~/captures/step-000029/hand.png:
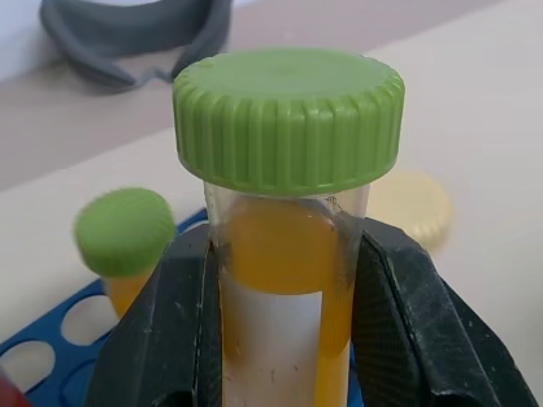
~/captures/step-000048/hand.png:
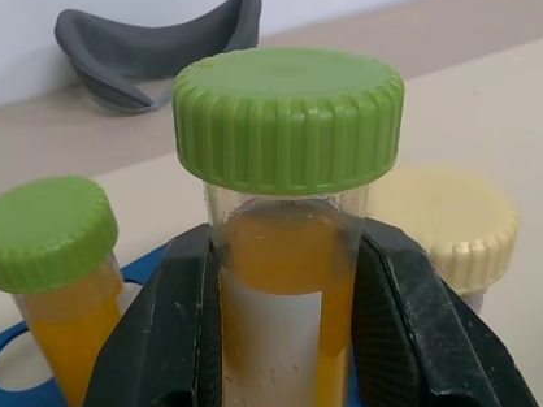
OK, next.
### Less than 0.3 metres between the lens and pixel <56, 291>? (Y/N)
Y

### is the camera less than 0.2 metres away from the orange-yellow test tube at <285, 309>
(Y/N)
Y

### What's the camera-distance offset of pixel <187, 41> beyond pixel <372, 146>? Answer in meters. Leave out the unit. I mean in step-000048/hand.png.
0.427

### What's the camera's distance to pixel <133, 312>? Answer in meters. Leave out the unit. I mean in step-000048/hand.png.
0.069

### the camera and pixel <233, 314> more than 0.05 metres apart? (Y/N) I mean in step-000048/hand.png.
Y

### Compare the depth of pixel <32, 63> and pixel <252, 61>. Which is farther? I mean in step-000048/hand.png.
pixel <32, 63>

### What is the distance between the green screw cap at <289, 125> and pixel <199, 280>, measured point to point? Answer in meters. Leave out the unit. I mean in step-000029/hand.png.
0.027

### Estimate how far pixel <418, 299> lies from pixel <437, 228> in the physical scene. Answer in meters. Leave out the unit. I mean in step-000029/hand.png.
0.112

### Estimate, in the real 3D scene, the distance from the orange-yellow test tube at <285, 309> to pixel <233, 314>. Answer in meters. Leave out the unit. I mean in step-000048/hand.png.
0.010

